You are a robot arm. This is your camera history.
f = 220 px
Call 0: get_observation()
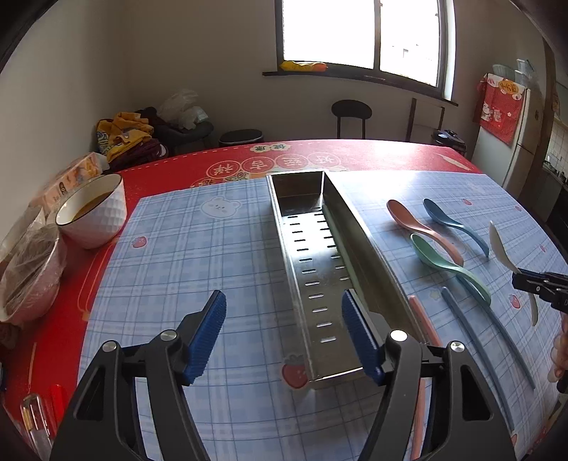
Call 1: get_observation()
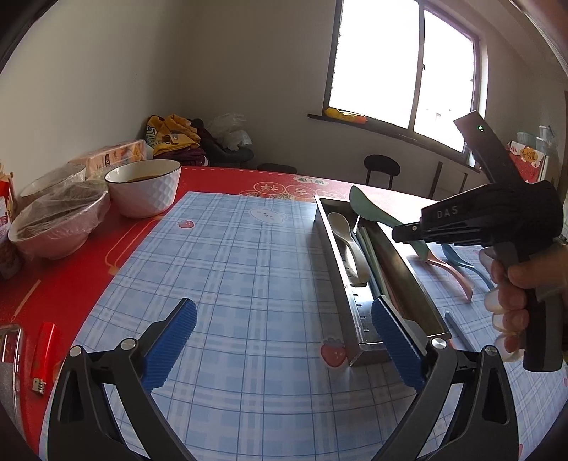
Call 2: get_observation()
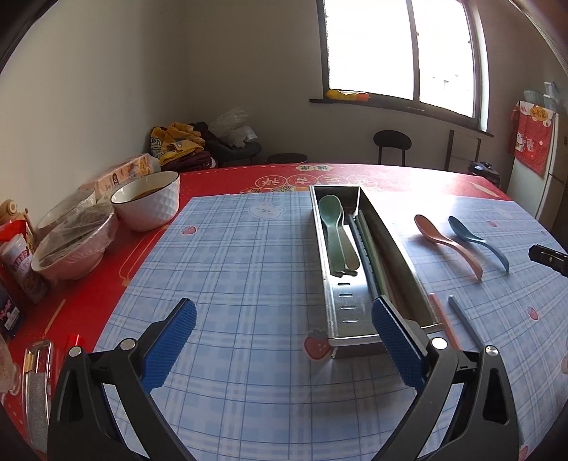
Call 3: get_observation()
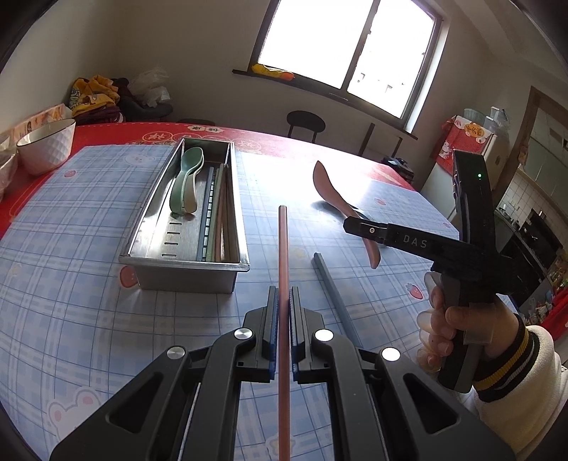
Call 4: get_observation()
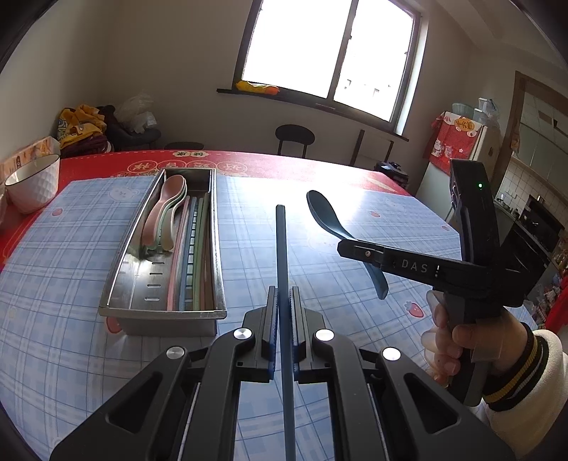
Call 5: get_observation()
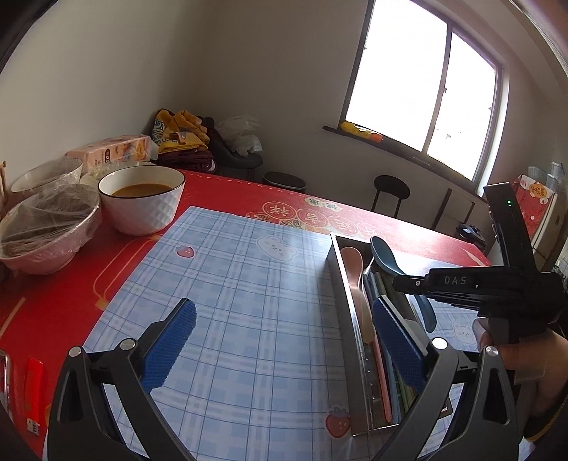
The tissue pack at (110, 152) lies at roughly 0.404 m from the camera.
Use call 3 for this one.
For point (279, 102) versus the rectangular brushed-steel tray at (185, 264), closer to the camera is the rectangular brushed-steel tray at (185, 264).
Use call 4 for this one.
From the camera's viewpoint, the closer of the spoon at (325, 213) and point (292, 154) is the spoon at (325, 213).
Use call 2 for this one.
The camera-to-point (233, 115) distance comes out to 0.958 m.
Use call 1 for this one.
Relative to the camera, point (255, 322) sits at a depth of 0.187 m.
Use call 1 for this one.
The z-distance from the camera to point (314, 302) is 0.217 m.
